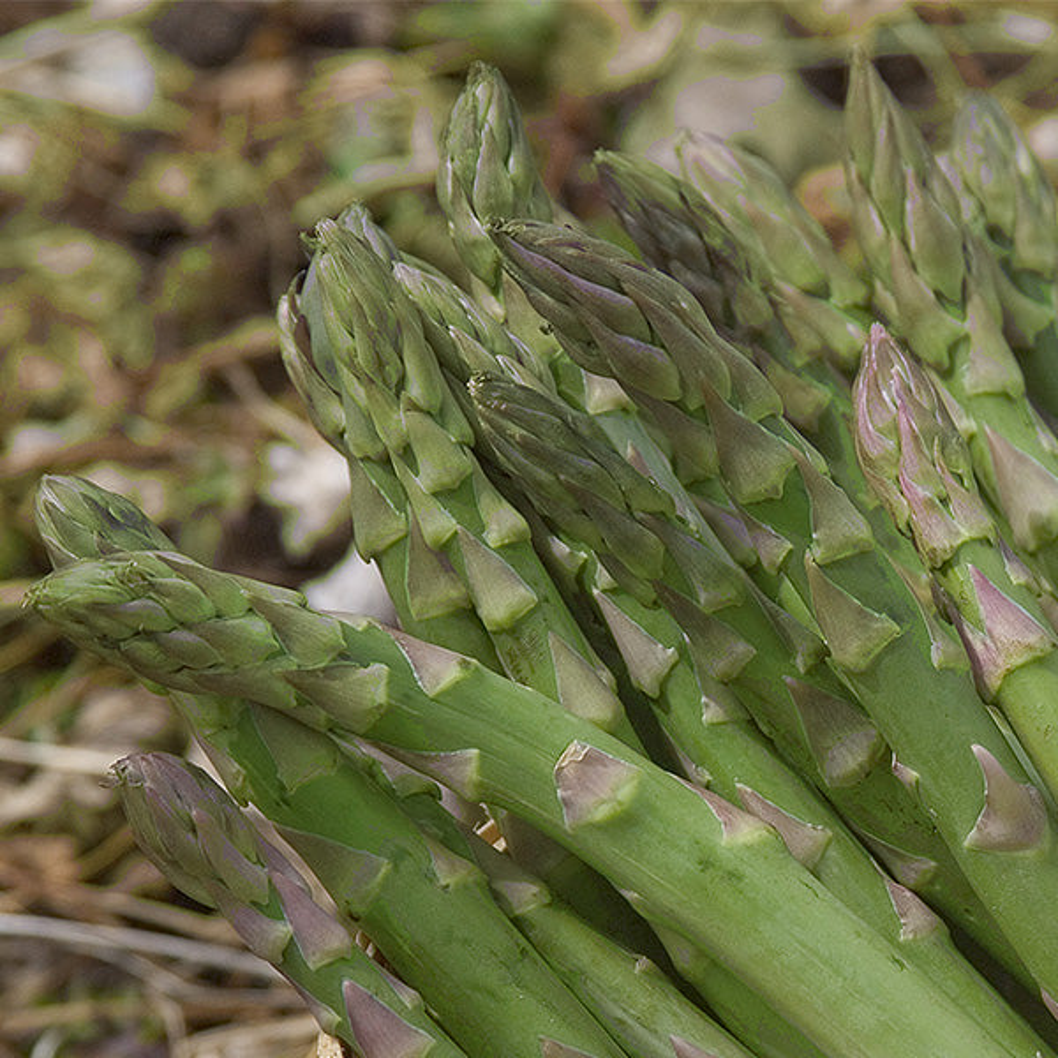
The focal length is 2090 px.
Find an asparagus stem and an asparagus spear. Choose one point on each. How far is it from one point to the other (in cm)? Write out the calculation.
Asparagus stem: at (707, 662), depth ≈ 28.0 cm
Asparagus spear: at (448, 473), depth ≈ 29.0 cm
Offset in the image plane ≈ 4.3 cm
Depth offset = 29.0 − 28.0 = 1.0 cm
Straight-line distance = √(offset in the image plane² + depth offset²) = √(4.3² + 1.0²) = 4.4 cm
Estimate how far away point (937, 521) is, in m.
0.264
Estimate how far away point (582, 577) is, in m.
0.297
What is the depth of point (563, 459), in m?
0.279
